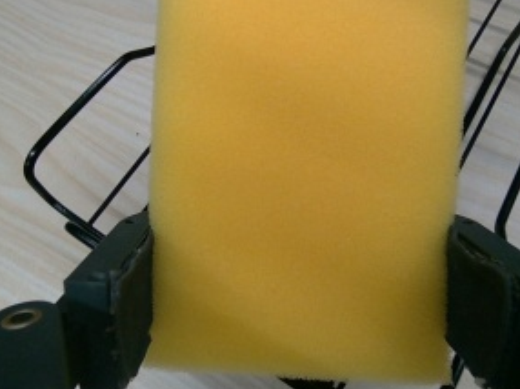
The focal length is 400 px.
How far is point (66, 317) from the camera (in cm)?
6.8
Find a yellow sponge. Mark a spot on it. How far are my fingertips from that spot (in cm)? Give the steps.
Where the fingertips would meet: pixel (288, 241), depth ~ 11.2 cm
Yellow sponge: pixel (308, 91), depth ~ 8.7 cm
Ahead = object depth - fingertip depth = 8.7 - 11.2 = -2.5 cm
Right of the fingertips ~ 0.2 cm
Down from the fingertips ~ -3.5 cm
Total distance = sqrt(ahead**2 + right**2 + down**2) = sqrt((-2.5)**2 + 0.2**2 + (-3.5)**2) = 4.3 cm
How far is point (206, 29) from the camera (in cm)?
8.6
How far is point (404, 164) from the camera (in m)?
0.087
